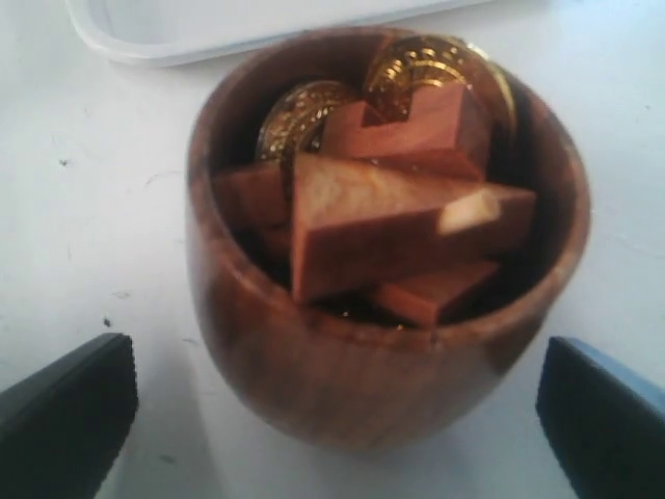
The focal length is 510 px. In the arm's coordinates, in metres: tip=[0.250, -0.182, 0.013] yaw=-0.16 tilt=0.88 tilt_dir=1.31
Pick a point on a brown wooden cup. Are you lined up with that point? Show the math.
Brown wooden cup: at (384, 313)
Where the gripper would land, going straight down: (338, 363)
Offset right in the image ≈ 0.001 m
Offset up in the image ≈ -0.005 m (as if seen from straight overhead; perspective puts the point's pixel above the landing spot)
Image right, in the arm's axes = (cos(yaw), sin(yaw)) = (cos(-0.16), sin(-0.16)) = (0.987, -0.159)
Image up, in the arm's axes = (-sin(yaw), cos(yaw)) = (0.159, 0.987)
Move = offset right · image right + offset up · image up = 0.001 · (0.987, -0.159) + (-0.005) · (0.159, 0.987) = (0.000, -0.005) m
Goal = tip + move = (0.250, -0.182) + (0.000, -0.005) = (0.250, -0.187) m
Length of the move = √(0.000² + (-0.005)²) = 0.005 m
Lined up (within 0.02 m)? 0.005 < 0.02, so yes
